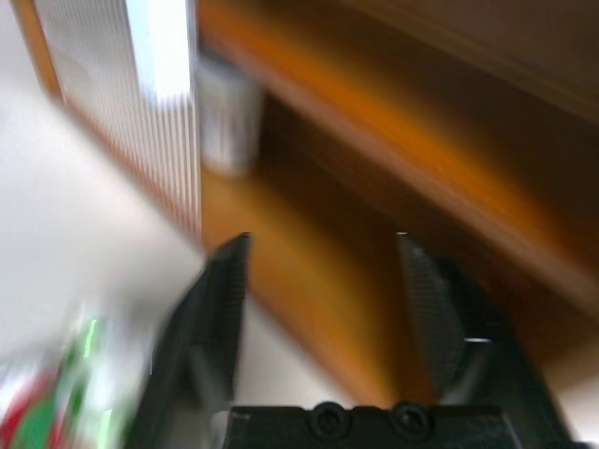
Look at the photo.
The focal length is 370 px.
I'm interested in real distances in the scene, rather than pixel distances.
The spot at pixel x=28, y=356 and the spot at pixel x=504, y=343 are 27.1 centimeters apart.
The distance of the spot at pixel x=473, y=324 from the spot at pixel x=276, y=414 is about 4.5 centimeters.
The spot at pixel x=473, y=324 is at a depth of 7.8 centimeters.
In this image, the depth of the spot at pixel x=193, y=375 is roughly 7.3 centimeters.
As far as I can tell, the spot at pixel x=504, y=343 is 7.4 centimeters from the camera.
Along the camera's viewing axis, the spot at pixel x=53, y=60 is 32.5 centimeters out.
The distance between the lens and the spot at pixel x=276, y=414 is 6.4 centimeters.
